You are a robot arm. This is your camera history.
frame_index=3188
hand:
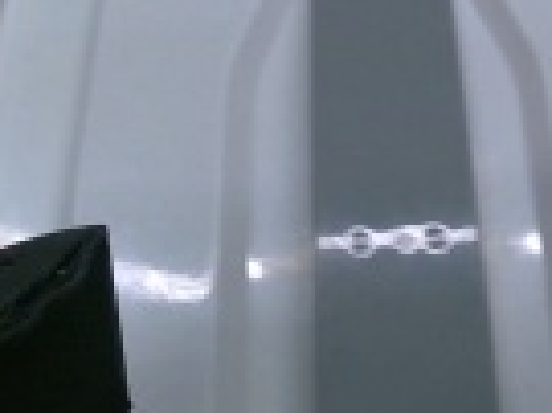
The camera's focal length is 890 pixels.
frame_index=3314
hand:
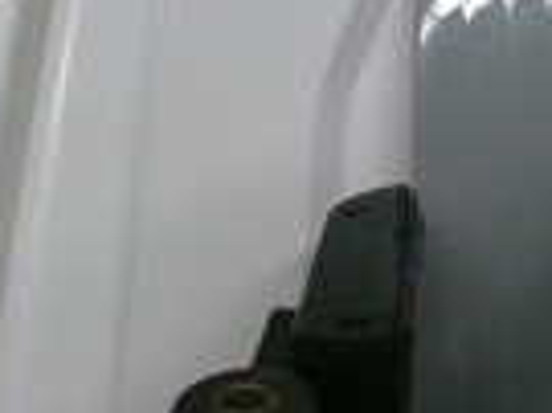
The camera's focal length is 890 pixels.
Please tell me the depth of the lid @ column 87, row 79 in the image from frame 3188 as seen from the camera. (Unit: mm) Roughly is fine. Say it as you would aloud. one hundred sixty-four millimetres
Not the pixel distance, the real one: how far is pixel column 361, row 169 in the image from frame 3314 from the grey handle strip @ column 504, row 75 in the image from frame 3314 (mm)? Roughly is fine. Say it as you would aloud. twenty-three millimetres
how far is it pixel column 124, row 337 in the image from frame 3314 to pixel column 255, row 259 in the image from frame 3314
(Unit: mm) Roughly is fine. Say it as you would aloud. nineteen millimetres
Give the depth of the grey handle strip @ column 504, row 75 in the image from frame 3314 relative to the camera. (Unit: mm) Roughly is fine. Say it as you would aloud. one hundred eighteen millimetres
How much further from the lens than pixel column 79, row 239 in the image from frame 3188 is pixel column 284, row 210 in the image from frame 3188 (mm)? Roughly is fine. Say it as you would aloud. fifty-eight millimetres
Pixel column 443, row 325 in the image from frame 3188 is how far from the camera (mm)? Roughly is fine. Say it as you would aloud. one hundred thirty-seven millimetres
